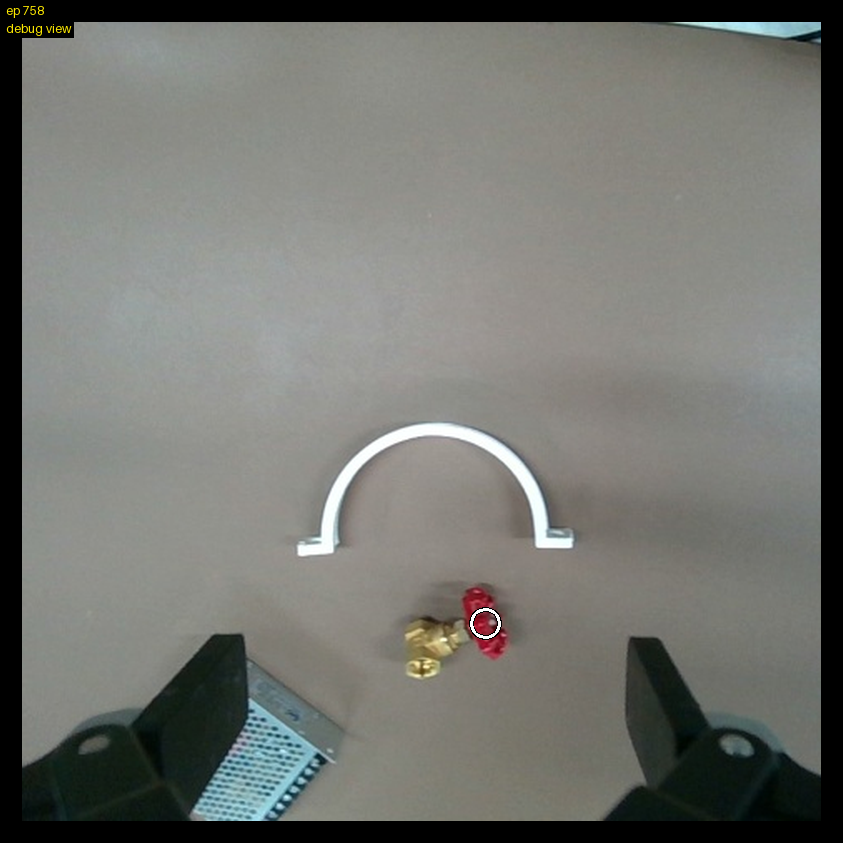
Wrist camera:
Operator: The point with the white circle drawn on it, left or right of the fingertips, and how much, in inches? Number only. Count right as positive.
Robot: +0.6
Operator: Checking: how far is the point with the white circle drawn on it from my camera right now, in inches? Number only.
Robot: 17.8
